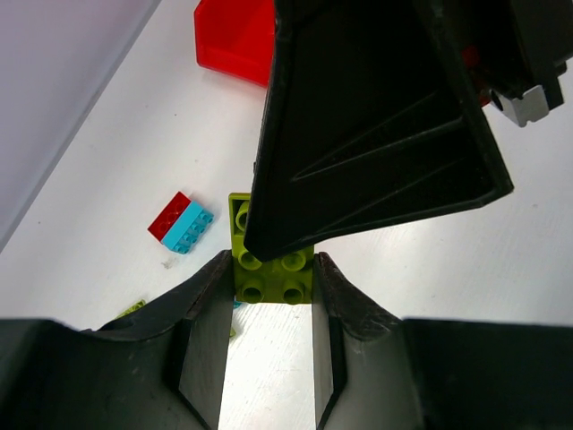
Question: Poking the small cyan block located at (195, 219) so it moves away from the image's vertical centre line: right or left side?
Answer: right

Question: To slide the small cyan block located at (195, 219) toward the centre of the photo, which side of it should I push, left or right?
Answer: left

